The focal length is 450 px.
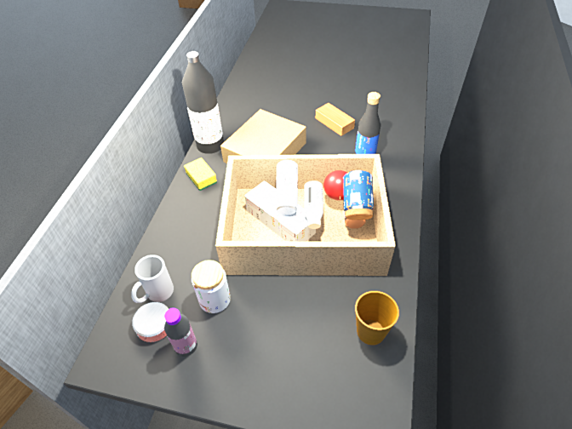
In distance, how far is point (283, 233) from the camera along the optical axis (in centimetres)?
114.2

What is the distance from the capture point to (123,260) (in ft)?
4.17

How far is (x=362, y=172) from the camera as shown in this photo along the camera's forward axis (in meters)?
1.08

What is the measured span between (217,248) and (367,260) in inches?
13.63

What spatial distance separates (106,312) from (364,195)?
0.67 meters

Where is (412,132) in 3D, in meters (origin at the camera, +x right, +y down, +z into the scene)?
(0.399, -0.260, 1.430)

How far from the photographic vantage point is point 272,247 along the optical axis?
101.0cm

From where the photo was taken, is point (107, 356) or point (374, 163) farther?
point (374, 163)

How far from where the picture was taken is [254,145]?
1.31 m

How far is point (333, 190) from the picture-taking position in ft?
3.75

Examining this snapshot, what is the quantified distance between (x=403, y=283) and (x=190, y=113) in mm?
751

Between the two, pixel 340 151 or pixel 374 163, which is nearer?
pixel 374 163

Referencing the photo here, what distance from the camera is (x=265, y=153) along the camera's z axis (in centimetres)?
128.5

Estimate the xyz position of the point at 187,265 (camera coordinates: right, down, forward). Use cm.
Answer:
(-24.7, 12.9, 112.1)

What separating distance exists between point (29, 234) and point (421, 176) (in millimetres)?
1944

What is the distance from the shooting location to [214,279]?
956 millimetres

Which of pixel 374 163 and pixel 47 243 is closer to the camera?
pixel 47 243
